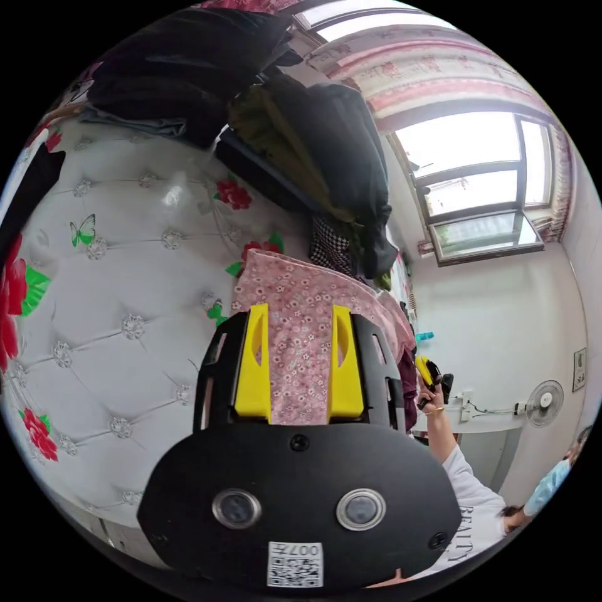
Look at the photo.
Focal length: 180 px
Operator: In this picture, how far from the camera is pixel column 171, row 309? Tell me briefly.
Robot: The distance from the camera to pixel column 171, row 309 is 19.7 centimeters.
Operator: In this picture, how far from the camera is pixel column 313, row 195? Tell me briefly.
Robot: The distance from the camera to pixel column 313, row 195 is 30.7 centimeters.
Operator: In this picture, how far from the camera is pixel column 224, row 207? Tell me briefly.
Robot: The distance from the camera to pixel column 224, row 207 is 27.3 centimeters.
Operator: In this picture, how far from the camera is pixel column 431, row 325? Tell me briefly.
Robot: The distance from the camera to pixel column 431, row 325 is 162.5 centimeters.
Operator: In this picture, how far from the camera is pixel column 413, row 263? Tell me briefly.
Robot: The distance from the camera to pixel column 413, row 263 is 188.9 centimeters.
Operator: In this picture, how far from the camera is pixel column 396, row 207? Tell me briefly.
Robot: The distance from the camera to pixel column 396, row 207 is 135.7 centimeters.
